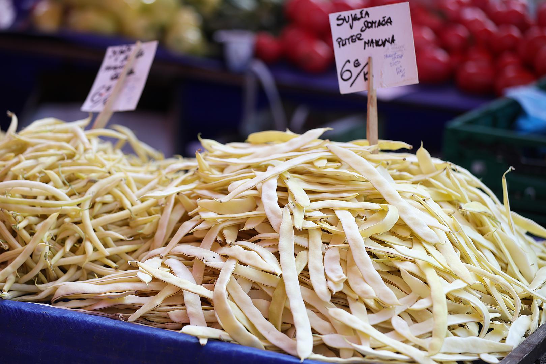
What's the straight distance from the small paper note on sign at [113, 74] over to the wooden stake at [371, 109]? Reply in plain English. 411 millimetres
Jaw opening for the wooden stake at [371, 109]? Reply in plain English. About 12 millimetres, judging by the image.
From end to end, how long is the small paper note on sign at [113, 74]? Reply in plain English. It's about 146 millimetres long.
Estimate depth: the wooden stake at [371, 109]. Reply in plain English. Somewhere near 1021 millimetres.
